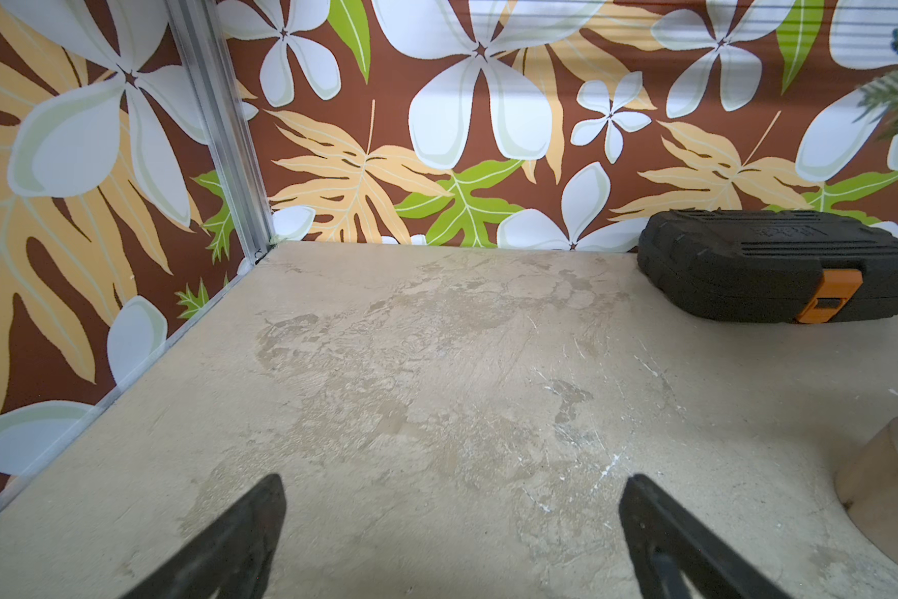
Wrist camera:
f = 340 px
The z-distance from the camera to the orange latch is 320 millimetres.
The left-right offset of the orange latch with respect to the end effector is 361 millimetres to the right.
